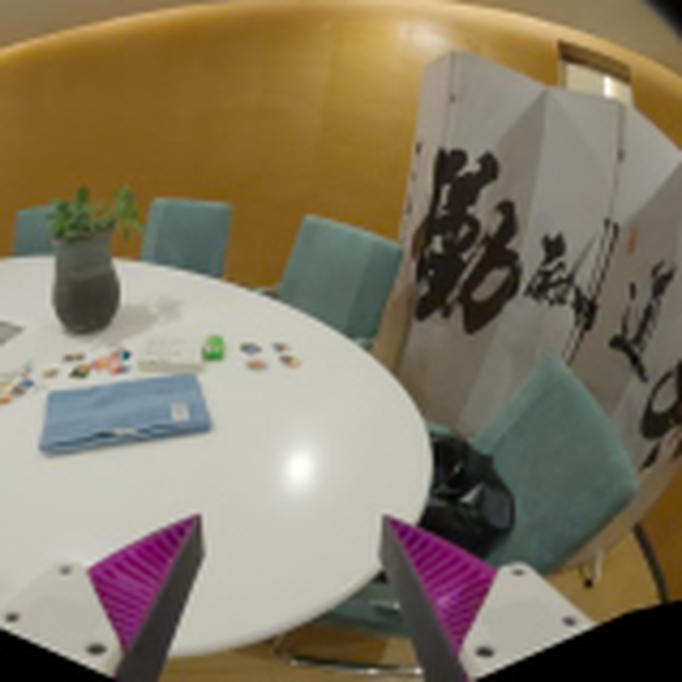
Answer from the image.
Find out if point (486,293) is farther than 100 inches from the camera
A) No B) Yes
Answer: A
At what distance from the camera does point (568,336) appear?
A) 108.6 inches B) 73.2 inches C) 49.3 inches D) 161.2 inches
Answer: C
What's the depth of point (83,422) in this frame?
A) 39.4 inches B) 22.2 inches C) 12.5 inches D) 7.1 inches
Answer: B
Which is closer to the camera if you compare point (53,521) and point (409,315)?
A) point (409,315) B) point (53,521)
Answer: B
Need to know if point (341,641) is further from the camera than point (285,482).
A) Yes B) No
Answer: A
